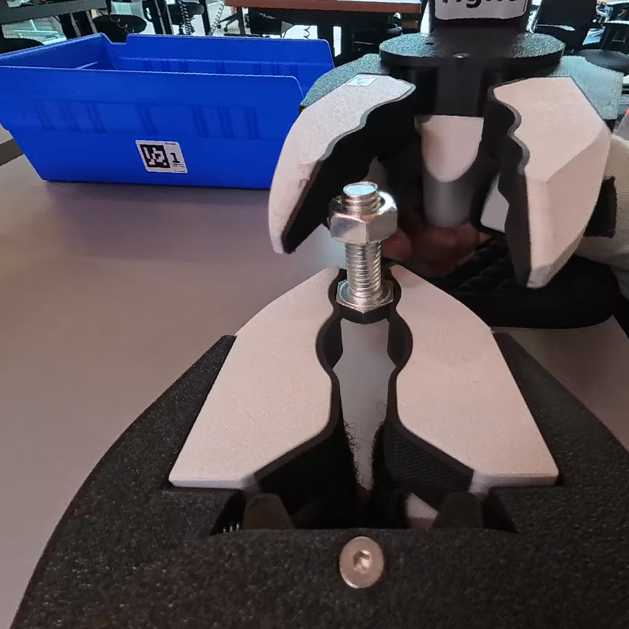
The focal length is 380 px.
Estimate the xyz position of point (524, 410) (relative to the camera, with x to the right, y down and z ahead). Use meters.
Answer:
(0.042, 0.019, 0.071)

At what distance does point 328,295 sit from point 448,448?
56 mm

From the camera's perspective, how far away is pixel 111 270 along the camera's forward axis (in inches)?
11.78

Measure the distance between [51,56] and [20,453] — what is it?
42.1cm

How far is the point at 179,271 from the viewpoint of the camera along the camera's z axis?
0.962 feet

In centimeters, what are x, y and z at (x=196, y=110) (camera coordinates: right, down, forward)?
(-9.6, -17.5, 33.3)

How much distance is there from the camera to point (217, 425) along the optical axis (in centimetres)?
7.7

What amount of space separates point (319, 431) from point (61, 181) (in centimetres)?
45.2

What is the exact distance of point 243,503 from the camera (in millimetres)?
66

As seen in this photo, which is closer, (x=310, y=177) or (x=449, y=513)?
(x=449, y=513)

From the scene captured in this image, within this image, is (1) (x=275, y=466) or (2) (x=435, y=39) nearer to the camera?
(1) (x=275, y=466)

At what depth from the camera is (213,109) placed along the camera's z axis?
330 millimetres

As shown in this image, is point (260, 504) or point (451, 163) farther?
point (451, 163)

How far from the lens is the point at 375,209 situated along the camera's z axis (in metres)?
0.090

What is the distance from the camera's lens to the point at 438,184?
15.6cm

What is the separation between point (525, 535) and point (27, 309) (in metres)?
0.304

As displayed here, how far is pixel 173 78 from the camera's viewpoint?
315 millimetres
